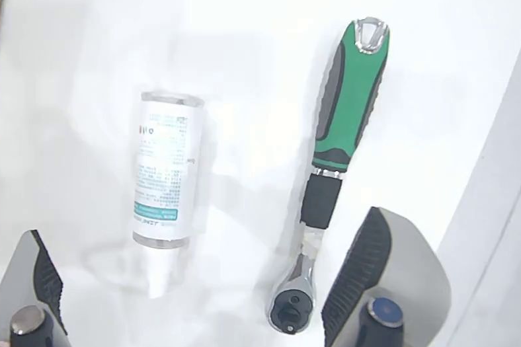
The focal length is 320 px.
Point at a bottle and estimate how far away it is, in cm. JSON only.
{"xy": [165, 168], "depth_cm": 19.4}
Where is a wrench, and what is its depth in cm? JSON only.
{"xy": [344, 140], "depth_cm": 18.8}
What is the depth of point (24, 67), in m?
0.23
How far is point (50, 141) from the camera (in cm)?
24.1
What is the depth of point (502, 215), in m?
0.76
